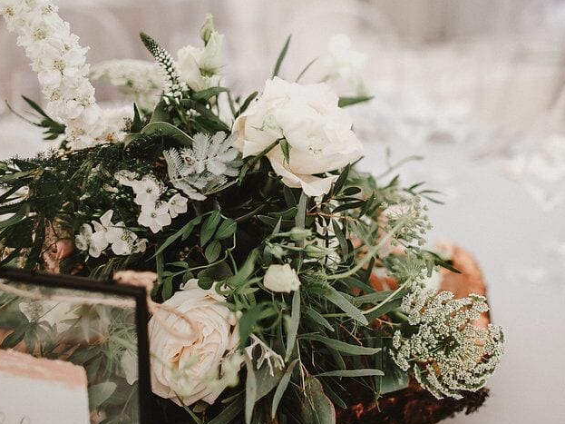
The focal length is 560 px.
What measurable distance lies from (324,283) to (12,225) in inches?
12.9

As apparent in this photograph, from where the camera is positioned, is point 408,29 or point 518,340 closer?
point 518,340

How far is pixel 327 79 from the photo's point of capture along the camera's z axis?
2.57ft

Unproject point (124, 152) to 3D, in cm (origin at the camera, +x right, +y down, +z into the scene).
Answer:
(-17, -7, 61)

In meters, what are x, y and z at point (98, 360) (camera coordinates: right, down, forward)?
(-0.17, 0.13, 0.52)

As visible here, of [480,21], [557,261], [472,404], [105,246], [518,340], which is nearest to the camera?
[105,246]

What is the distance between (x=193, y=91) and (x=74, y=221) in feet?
0.65

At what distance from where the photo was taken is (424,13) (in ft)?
18.4

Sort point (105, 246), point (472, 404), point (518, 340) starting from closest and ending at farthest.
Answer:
point (105, 246) < point (472, 404) < point (518, 340)

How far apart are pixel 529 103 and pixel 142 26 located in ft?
10.3

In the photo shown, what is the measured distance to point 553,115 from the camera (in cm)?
111

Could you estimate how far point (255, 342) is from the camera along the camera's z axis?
56 cm

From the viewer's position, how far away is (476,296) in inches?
23.6

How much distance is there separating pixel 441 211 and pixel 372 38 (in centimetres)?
523

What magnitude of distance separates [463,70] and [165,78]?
1341 millimetres

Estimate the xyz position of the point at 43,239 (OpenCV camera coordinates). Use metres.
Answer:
(-0.24, 0.03, 0.59)

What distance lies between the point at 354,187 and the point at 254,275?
173mm

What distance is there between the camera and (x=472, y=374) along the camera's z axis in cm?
65

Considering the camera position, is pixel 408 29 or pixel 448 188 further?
pixel 408 29

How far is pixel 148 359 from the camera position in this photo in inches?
19.5

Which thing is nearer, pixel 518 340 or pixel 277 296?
pixel 277 296

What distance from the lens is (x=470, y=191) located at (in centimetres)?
132

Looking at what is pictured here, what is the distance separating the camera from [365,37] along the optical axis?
20.2 ft
